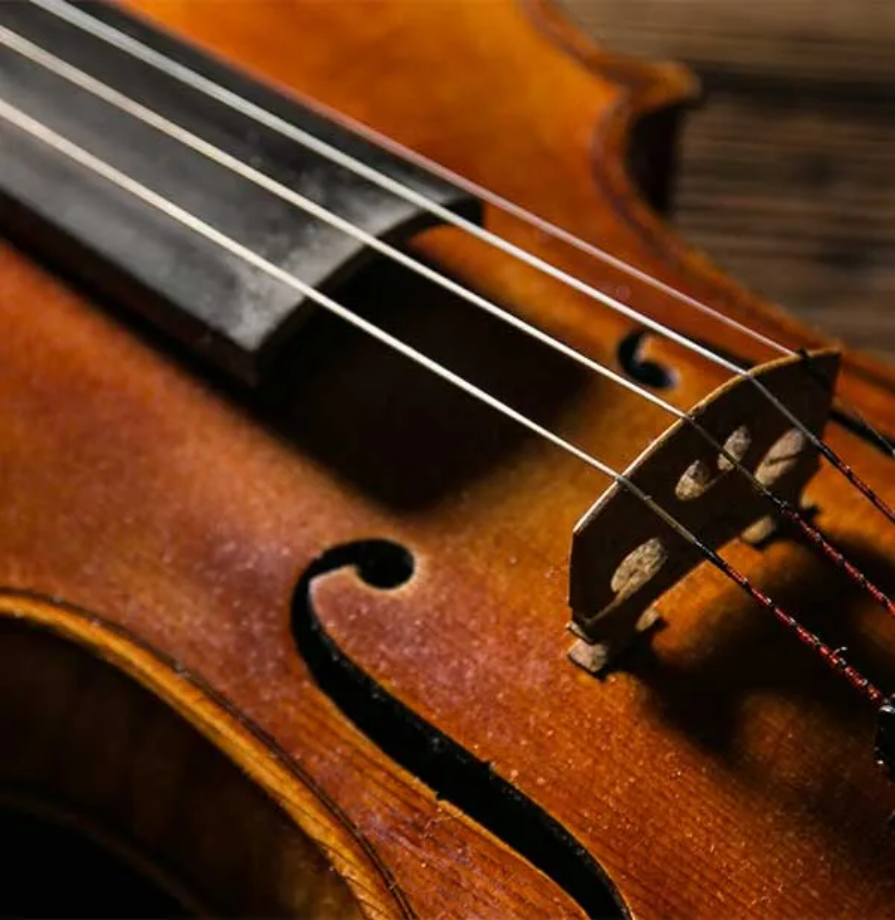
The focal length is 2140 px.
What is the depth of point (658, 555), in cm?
22.7
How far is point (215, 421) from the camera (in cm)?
26.2
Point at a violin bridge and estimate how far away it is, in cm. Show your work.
Position in the image: (694, 500)
Edges: (569, 655), (834, 351)
Span in the image = sqrt((834 - 569)^2 + (655 - 351)^2) = 403 px
True span: about 4.3 cm
Depth = focal length * true span / span in the image = 2140 * 4.3 / 403 = 22.8 cm
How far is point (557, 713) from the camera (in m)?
0.229
